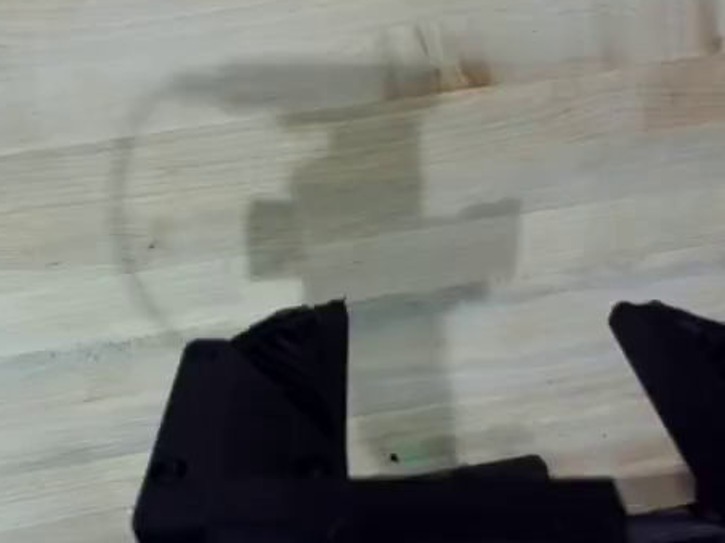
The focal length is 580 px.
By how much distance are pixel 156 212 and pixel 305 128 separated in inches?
4.66

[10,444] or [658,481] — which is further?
[658,481]

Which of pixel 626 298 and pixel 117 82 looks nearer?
pixel 117 82

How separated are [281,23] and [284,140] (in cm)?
7.5

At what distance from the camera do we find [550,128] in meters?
0.42

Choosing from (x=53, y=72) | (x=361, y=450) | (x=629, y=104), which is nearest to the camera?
(x=53, y=72)

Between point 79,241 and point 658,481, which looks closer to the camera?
point 79,241

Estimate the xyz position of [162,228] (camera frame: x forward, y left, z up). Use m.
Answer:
(0.404, 0.139, 0.030)

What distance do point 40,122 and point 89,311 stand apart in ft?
0.43

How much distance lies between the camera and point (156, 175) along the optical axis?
39.6 cm

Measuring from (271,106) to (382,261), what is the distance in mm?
133

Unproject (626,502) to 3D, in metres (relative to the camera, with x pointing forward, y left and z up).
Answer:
(0.483, -0.216, -0.189)

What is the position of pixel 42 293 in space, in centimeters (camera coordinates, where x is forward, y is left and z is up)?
(40.6, 22.6, -1.6)

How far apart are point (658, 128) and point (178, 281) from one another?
1.181 feet

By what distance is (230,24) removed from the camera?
14.98 inches

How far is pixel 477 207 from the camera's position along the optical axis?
0.42 metres

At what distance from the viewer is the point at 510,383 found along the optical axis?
0.46 meters

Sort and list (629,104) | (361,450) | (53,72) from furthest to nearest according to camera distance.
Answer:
(361,450) > (629,104) > (53,72)

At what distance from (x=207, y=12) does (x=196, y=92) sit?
0.05m

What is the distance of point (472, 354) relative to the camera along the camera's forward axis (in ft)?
1.47

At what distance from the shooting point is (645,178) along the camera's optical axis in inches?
16.97

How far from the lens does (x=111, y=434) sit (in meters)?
0.43

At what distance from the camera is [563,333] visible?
452mm
